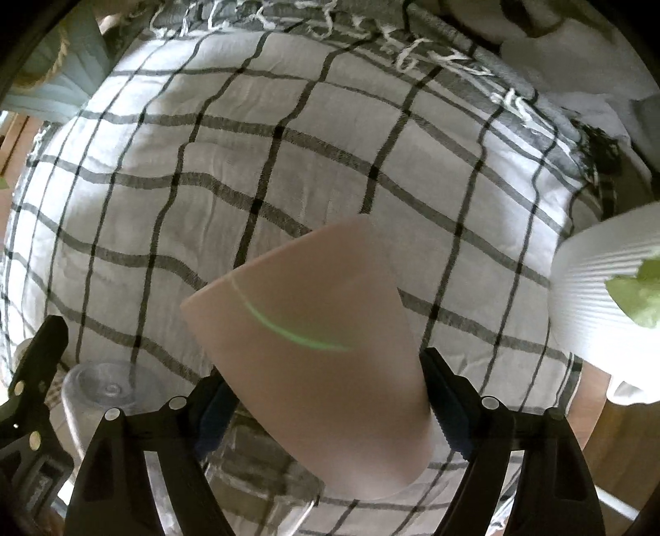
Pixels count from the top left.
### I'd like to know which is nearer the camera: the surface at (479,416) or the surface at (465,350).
The surface at (479,416).

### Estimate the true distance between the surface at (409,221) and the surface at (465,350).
0.090 m.

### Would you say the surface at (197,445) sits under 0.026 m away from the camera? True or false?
False.

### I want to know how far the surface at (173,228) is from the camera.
0.126 m.

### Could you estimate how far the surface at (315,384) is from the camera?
0.070 m.

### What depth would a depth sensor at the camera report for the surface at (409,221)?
0.141 m.

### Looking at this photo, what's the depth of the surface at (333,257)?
0.069 m.

